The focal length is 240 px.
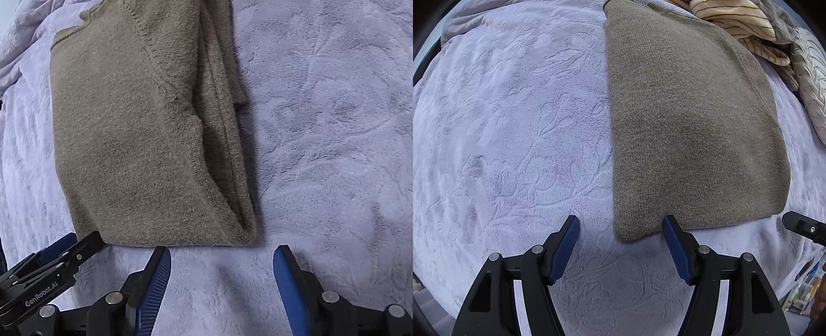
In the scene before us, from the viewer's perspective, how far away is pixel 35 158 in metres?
0.340

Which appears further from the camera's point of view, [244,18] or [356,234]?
[244,18]

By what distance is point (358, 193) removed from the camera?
10.9cm

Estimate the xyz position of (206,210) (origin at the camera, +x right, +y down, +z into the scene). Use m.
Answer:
(0.000, 0.025, 0.141)

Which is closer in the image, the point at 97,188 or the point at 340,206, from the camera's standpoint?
the point at 340,206

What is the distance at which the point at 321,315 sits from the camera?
6.3 cm

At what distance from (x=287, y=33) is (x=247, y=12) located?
0.127 feet

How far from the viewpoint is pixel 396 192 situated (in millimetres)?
98

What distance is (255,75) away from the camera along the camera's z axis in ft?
0.484

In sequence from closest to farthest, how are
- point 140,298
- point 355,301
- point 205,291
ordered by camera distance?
point 140,298
point 355,301
point 205,291

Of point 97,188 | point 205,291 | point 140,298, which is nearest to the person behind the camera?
point 140,298

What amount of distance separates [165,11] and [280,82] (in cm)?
9.4

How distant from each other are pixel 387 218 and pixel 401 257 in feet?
0.079

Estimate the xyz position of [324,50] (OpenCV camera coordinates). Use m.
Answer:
(0.072, -0.077, 0.124)

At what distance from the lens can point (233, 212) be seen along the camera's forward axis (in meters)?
0.129

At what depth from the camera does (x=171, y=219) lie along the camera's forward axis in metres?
0.159

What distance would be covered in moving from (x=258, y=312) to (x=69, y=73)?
263 mm

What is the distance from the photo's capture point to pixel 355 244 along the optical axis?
10.5cm

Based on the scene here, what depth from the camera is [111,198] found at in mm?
184

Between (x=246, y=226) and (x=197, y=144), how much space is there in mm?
53

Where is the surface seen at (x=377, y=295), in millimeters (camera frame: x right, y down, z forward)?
(95, 69, 92)

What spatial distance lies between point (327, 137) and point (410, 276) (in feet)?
0.309

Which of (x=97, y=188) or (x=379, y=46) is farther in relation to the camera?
(x=97, y=188)
